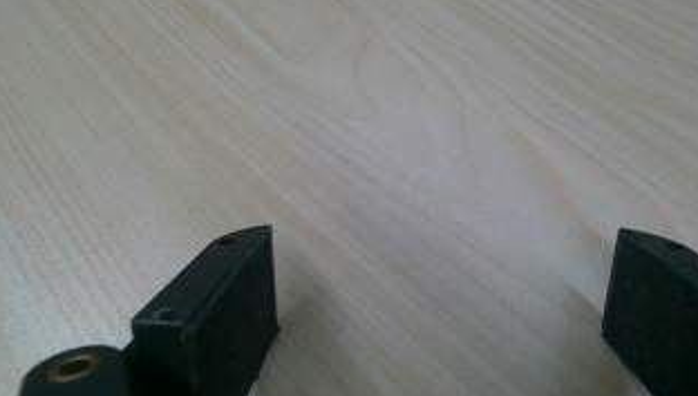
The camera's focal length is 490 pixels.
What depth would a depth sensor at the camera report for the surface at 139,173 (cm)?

~13.1 cm

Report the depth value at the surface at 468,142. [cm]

~12.8 cm

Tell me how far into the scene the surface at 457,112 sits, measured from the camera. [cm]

~13.4 cm

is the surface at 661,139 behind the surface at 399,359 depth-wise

yep

